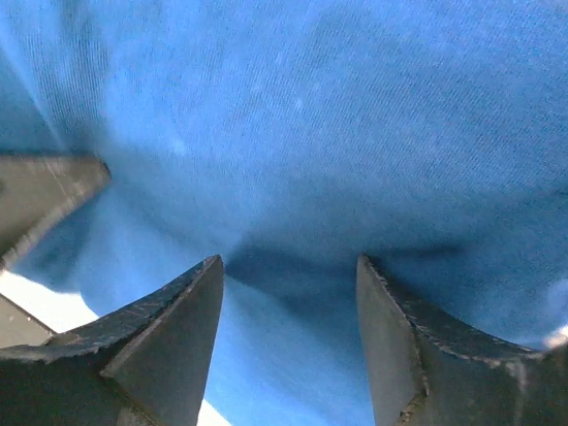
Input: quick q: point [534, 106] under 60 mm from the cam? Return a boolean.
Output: false
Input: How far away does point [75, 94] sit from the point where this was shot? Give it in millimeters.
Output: ~151 mm
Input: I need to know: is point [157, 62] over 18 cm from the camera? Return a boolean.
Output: false
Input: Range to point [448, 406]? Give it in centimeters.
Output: ~5.8 cm
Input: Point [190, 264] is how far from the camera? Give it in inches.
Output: ~6.8 in
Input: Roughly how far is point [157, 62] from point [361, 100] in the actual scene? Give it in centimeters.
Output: ~6.9 cm
